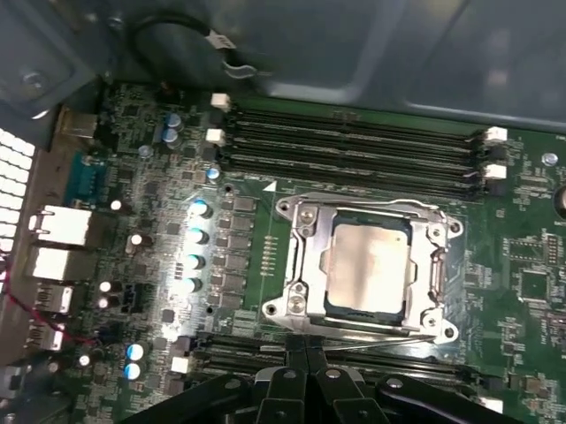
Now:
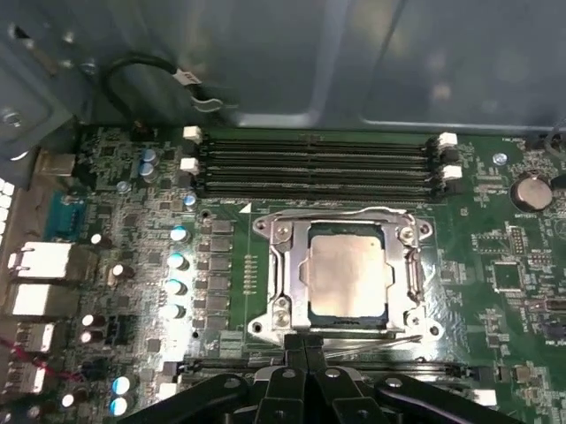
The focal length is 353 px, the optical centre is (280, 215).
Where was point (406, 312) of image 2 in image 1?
[423, 311]
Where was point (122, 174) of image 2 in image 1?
[145, 137]
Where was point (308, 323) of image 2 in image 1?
[323, 312]
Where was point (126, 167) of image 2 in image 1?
[150, 130]
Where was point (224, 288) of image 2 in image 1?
[241, 267]
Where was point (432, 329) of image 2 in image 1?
[447, 331]
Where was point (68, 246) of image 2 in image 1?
[88, 213]
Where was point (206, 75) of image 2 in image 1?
[240, 38]
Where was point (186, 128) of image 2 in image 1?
[214, 95]
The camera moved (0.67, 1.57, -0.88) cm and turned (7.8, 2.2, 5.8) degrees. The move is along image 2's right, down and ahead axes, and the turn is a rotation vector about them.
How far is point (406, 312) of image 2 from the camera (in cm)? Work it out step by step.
Match in image 1: (423, 311)
Lens distortion: small
With the camera's turn undone = (423, 311) rotated by (-7.8, -2.2, -5.8) degrees = (425, 348)
Shift in y = 348 − 312 = 36 px
Pixels from centre = 348 − 215 = 133 px
Depth = (focal length × move down − pixels from centre × move ahead) ÷ shift = (353 × 1.57 − 133 × (-0.88)) ÷ 36 = (554.21 − (-117.04)) ÷ 36 = 671.25 ÷ 36 = 18.6 cm
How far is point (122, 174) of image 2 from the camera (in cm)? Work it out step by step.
Match in image 1: (145, 137)
Lens distortion: small
With the camera's turn undone = (145, 137) rotated by (-7.8, -2.2, -5.8) degrees = (127, 200)
Shift in y = 200 − 174 = 26 px
Pixels from centre = 200 − 215 = -15 px
Depth = (focal length × move down − pixels from centre × move ahead) ÷ shift = (353 × 1.57 − (-15) × (-0.88)) ÷ 26 = (554.21 − 13.2) ÷ 26 = 541.01 ÷ 26 = 20.8 cm
